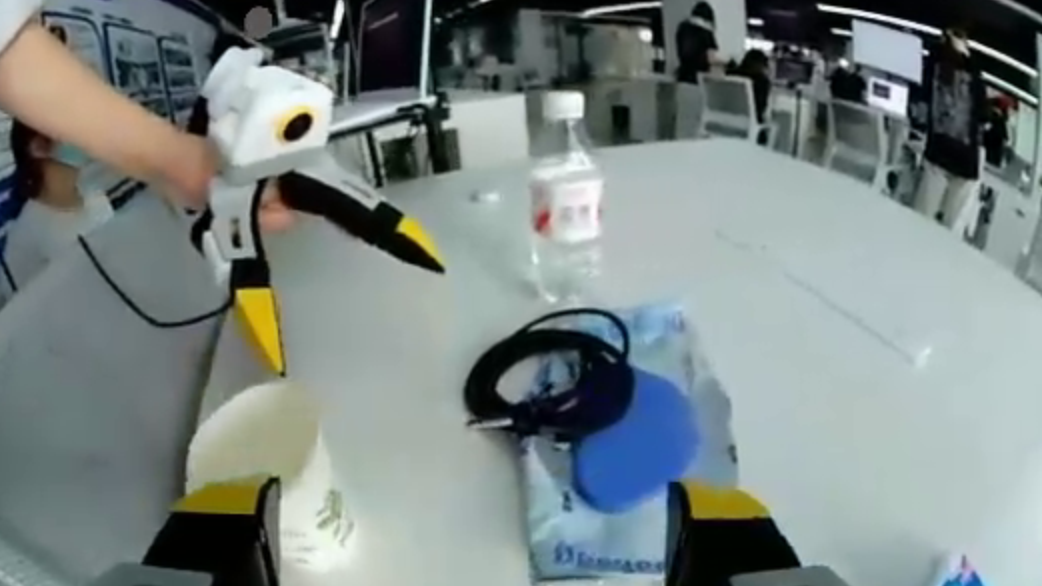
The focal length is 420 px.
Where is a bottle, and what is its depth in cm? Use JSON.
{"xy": [565, 179], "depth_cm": 30.3}
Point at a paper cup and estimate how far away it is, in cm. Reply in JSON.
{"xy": [267, 431], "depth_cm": 17.0}
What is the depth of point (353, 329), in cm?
36.8
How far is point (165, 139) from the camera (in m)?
0.24
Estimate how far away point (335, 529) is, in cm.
17.2
